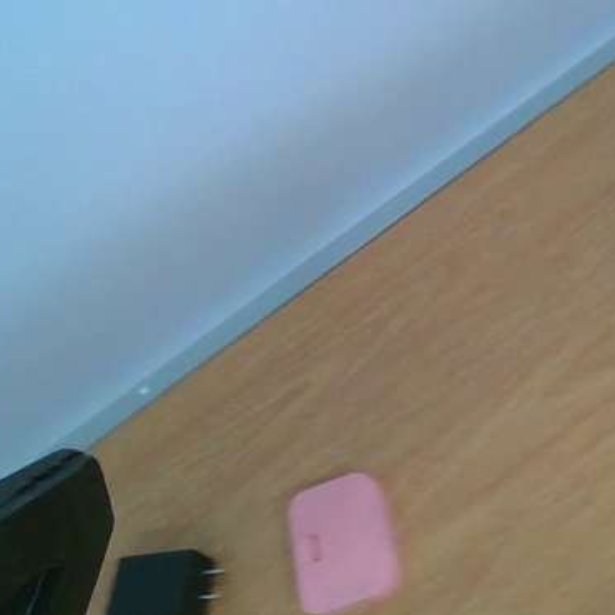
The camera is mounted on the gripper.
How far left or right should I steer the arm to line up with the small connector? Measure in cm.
Left: 13.1 centimetres.
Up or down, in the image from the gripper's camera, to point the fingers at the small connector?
Down.
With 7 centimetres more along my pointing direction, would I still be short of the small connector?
Yes.
